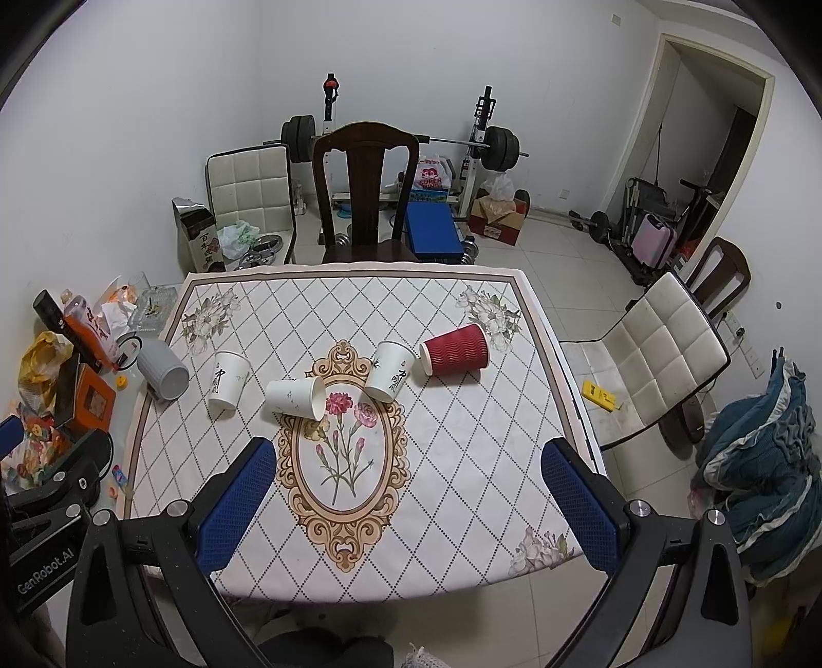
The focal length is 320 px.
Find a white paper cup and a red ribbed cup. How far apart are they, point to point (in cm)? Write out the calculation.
White paper cup: at (301, 397), depth ≈ 46.4 cm
Red ribbed cup: at (461, 351), depth ≈ 54.4 cm
Difference in the image plane ≈ 26.5 cm
Depth difference = 54.4 - 46.4 = 8.0 cm
Distance = sqrt(difference in the image plane^2 + depth difference^2) = sqrt(26.5^2 + 8.0^2) = 27.7 cm
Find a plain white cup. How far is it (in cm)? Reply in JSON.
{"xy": [232, 369], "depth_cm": 48.4}
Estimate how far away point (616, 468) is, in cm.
119.0
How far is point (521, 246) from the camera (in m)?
2.208
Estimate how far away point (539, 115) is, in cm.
179.3
